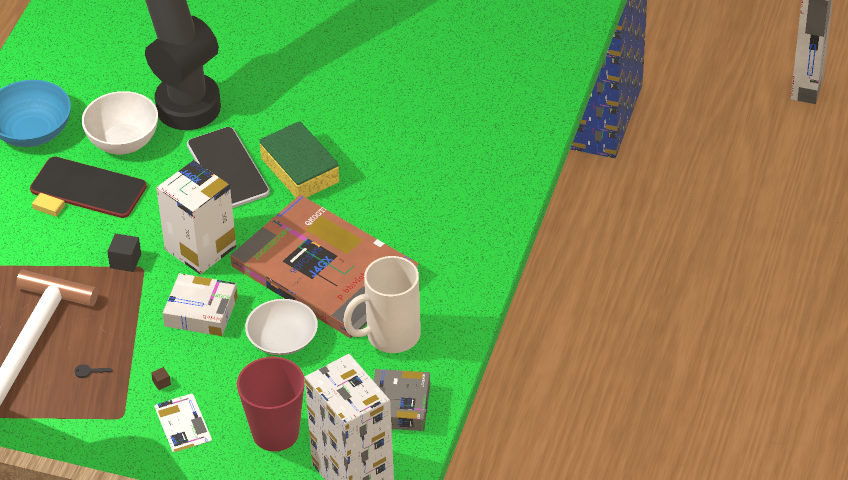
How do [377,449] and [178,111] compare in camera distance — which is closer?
[377,449]

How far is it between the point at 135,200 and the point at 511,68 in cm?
60.1

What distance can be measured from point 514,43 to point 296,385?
0.785m

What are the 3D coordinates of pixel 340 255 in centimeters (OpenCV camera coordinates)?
(-11.5, 2.1, 362.3)

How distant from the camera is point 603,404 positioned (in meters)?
4.679

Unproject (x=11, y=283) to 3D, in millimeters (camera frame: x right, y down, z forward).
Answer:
(-569, 60, 3631)

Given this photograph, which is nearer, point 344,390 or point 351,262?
point 344,390

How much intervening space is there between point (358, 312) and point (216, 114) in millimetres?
455

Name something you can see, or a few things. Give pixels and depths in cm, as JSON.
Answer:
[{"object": "cup", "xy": [272, 401], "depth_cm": 344.1}, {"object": "key", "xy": [87, 370], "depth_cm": 351.6}]

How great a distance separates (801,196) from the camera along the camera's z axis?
501.8 centimetres

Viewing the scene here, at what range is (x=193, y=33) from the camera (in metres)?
3.746

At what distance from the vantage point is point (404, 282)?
138.73 inches

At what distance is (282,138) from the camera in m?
3.760

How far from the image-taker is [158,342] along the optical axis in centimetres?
355.2

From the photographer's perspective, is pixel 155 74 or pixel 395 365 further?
pixel 155 74

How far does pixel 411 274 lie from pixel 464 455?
1.159 m

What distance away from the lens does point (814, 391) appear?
4.689m

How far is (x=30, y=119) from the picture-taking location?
3.847 m
